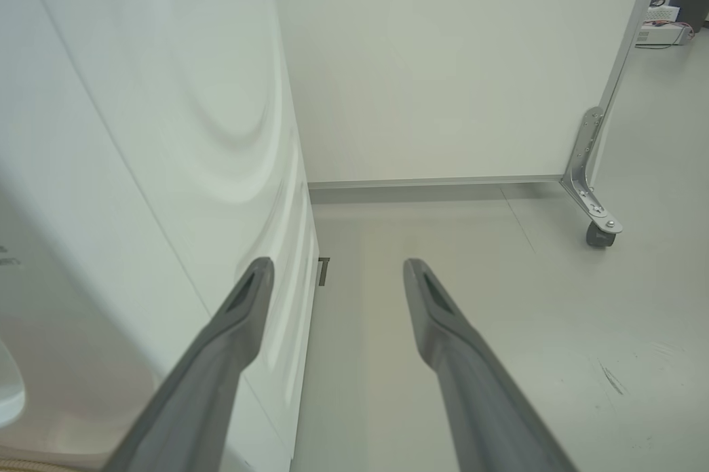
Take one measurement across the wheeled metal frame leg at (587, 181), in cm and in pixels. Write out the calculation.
True span ~ 26.0 cm
Opposite edges: (579, 128), (598, 246)
Apparent span = sqrt((598 - 579)**2 + (246 - 128)**2) = 120 px
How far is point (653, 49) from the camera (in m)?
1.670
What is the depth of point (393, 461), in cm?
44.1
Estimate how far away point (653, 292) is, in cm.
57.9
